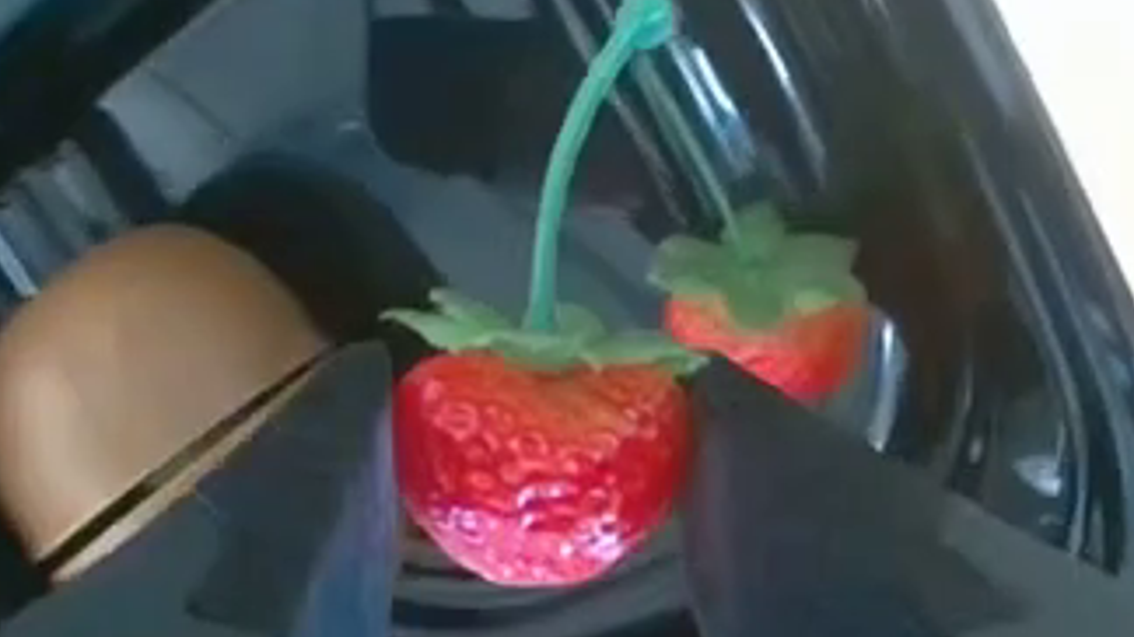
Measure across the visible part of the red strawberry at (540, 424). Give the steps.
Real size ~ 2.2 cm
Edges: (534, 586), (544, 335)
Apparent size = sqrt((544 - 534)**2 + (586 - 335)**2) = 251 px
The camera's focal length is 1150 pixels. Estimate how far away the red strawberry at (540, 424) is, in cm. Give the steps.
Distance = focal length * real size / apparent size = 1150 * 2.2 / 251 = 10.1 cm
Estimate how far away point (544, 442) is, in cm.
9.5
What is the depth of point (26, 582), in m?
0.152
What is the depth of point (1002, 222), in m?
0.119
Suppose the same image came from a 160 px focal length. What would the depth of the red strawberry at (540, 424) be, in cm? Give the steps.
Distance = focal length * real size / apparent size = 160 * 2.2 / 251 = 1.4 cm
